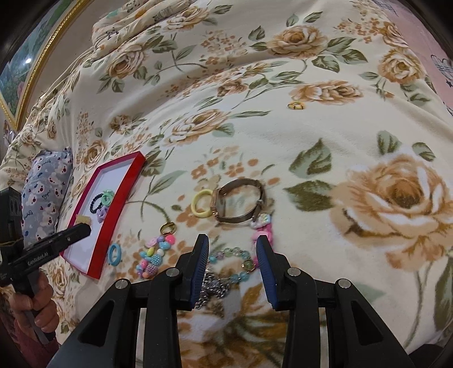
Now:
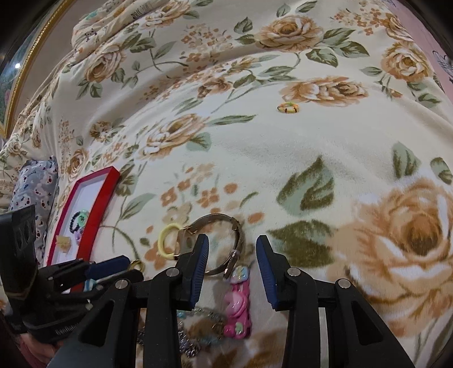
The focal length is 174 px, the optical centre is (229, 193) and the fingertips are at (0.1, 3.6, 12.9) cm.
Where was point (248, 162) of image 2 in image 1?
[266, 144]
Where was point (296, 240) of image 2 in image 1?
[305, 193]
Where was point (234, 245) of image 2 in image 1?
[258, 199]
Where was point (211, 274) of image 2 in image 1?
[239, 222]
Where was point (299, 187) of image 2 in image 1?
[306, 160]
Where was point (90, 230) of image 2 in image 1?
[116, 206]
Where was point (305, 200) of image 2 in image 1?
[310, 168]
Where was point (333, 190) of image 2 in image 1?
[331, 161]
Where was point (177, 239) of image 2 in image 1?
[211, 199]
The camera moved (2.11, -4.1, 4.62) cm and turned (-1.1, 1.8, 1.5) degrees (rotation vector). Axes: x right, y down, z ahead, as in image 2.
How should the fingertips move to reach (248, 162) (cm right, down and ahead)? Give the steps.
Same point in image 1: (266, 144)
Lens distortion: too large to triangulate
Depth ≈ 18.7 cm
Right of the camera = (x - centre x) × depth / focal length = (248 - 229) × 18.7 / 174 = 2.0 cm
Down from the camera = (y - centre y) × depth / focal length = (162 - 193) × 18.7 / 174 = -3.3 cm
From the fingertips = (right, down, depth) - fingertips = (2.0, -3.3, 18.7) - (0.1, 3.6, 12.9) = (1.9, -6.9, 5.8) cm
Would the fingertips close on that exact spot? no
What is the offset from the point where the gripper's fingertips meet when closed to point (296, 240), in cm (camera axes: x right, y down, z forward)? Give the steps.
Same point in image 1: (305, 193)
Lens distortion: too large to triangulate
Depth ≈ 12.3 cm
Right of the camera ≈ 5.1 cm
Down from the camera ≈ 3.6 cm
From the fingertips = (right, down, depth) - fingertips = (5.1, 3.6, 12.3) - (0.1, 3.6, 12.9) = (5.0, 0.0, -0.6) cm
Would the fingertips close on that exact spot? maybe
